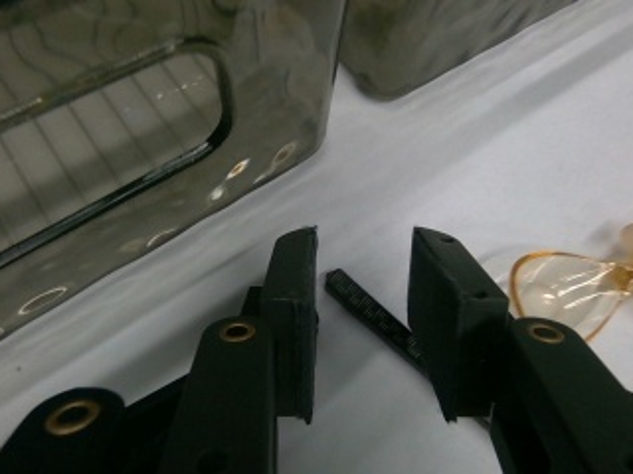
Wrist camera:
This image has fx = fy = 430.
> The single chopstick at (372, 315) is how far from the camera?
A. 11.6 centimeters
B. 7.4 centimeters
A.
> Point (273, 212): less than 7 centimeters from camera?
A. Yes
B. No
B.
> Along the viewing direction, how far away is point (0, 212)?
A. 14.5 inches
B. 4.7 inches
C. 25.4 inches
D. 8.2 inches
B.
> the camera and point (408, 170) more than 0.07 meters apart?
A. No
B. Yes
B.
